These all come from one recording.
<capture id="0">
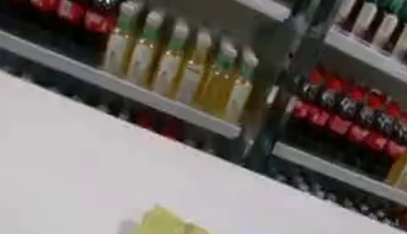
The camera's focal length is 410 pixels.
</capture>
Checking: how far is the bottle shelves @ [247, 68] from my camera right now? About 3.9 feet
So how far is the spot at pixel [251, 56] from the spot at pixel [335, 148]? About 1.3 feet
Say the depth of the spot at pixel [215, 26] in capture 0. About 4.5 feet
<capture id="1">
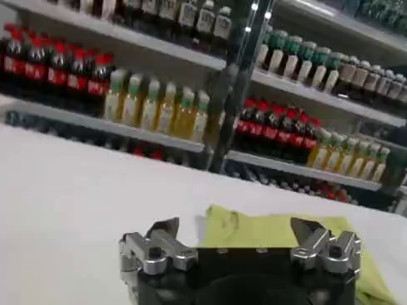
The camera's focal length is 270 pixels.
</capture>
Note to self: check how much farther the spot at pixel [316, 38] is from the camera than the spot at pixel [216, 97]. About 0.7 feet
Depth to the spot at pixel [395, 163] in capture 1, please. About 4.5 feet
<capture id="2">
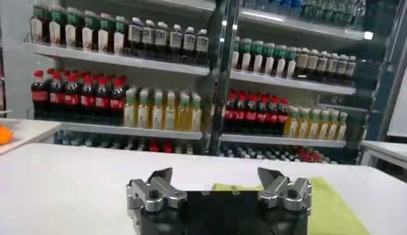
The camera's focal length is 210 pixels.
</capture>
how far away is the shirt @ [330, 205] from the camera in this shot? About 1.5 feet
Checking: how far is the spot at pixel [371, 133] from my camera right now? About 7.6 feet
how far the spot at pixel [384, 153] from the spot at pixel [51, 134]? About 5.3 feet
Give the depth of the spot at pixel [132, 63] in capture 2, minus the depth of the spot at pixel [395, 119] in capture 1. -0.8 feet
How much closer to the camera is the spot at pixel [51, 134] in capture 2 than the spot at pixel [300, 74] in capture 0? 0.9 feet
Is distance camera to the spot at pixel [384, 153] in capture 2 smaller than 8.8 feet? Yes
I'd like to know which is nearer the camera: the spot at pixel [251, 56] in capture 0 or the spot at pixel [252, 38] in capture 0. The spot at pixel [251, 56] in capture 0
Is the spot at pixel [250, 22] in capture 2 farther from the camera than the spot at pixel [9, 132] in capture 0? Yes
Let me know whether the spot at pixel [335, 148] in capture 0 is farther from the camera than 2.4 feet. Yes
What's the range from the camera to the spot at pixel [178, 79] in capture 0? About 3.9 feet
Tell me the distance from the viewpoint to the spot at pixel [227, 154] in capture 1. About 4.0 feet
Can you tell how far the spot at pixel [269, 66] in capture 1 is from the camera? About 3.9 feet
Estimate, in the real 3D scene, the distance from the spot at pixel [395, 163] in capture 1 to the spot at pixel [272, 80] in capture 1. About 2.7 feet
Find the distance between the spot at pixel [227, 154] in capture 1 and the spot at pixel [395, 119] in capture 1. About 2.9 feet
